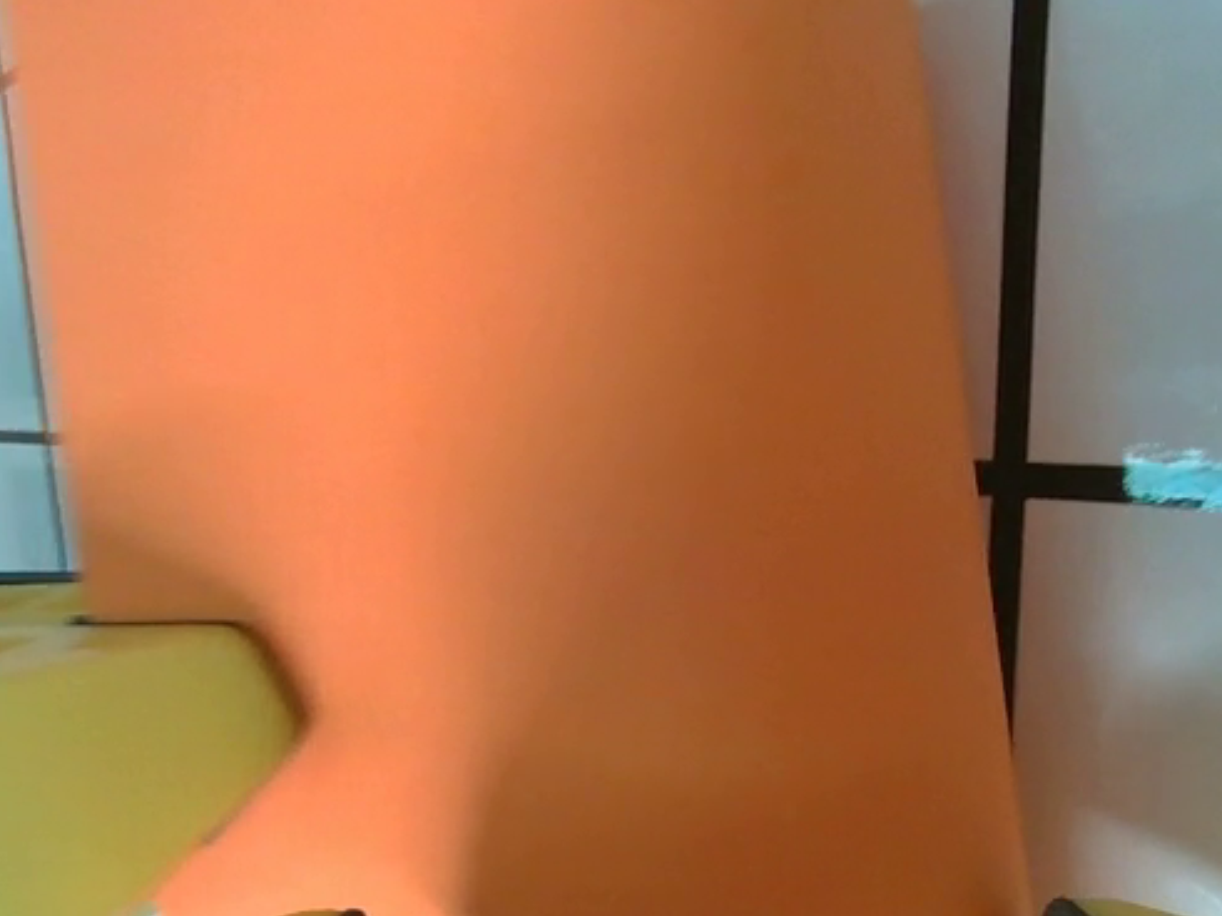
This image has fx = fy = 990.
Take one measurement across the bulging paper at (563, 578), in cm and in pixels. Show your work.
Real size: about 7.7 cm
Edges: (253, 618), (979, 525)
Size in the image = sqrt((979 - 253)^2 + (618 - 525)^2) = 732 px
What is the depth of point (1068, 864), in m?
0.11
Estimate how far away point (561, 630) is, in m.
0.10
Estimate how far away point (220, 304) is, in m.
0.10
